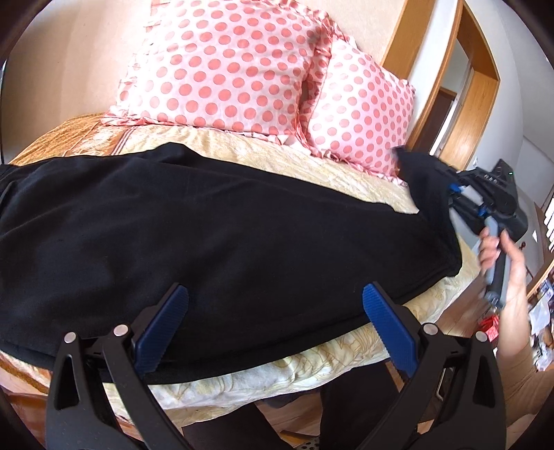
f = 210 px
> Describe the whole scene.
A bed with a pale patterned sheet has a large black cloth laid over it and pink polka-dot pillows at the far end. A hand on the right holds a dark object, and there is a wooden frame behind it. The gripper's blue-padded fingers show at the bottom.
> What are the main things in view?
Bed, pillows, black cloth, a hand, gripper fingers
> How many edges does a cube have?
12 edges
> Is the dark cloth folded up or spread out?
The dark cloth is spread out.
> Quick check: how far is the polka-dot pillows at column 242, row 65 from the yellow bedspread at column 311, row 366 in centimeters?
54.0 cm
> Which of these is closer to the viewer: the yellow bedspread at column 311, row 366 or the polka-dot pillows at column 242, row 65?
the yellow bedspread
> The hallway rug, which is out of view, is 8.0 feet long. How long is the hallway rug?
8.0 feet
